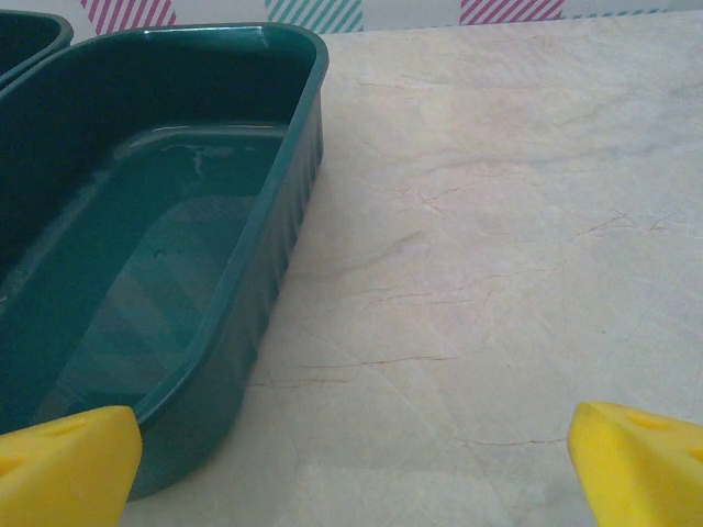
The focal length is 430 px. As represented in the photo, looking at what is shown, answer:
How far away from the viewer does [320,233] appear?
223mm

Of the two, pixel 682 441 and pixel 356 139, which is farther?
pixel 356 139

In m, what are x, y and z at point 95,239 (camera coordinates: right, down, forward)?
(-0.135, -0.014, 0.231)

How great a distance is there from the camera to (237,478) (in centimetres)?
15.0

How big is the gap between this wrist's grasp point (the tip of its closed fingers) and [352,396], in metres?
0.075

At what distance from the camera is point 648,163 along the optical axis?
0.236 meters

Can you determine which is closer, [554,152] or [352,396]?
[352,396]

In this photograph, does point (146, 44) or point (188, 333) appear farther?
point (146, 44)

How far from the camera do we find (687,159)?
235 mm

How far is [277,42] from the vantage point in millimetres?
237

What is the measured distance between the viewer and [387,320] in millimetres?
187

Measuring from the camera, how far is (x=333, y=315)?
19.0 centimetres

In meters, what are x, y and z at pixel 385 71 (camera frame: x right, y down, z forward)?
(0.030, -0.148, 0.329)

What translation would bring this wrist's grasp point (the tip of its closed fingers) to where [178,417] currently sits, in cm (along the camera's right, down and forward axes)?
(-4.5, 0.4, 1.7)

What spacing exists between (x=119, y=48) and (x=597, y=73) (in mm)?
314

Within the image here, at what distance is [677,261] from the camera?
7.56 inches

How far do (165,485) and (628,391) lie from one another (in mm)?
166

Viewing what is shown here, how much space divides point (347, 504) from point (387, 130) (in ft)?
0.711

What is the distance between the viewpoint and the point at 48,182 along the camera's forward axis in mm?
230

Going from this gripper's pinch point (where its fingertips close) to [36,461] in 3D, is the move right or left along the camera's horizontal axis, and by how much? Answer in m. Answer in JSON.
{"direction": "left", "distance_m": 0.050}

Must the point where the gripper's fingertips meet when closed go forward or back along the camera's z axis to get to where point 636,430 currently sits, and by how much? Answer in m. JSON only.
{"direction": "back", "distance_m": 0.019}

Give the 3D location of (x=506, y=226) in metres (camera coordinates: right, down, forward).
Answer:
(0.080, -0.019, 0.215)

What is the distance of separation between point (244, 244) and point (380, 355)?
0.253 feet

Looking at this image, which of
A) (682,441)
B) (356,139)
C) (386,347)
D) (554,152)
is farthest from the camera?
(356,139)

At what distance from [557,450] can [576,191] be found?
139mm

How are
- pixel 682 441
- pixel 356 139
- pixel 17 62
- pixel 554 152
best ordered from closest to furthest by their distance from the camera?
pixel 682 441, pixel 554 152, pixel 356 139, pixel 17 62

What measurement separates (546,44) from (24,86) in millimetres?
350
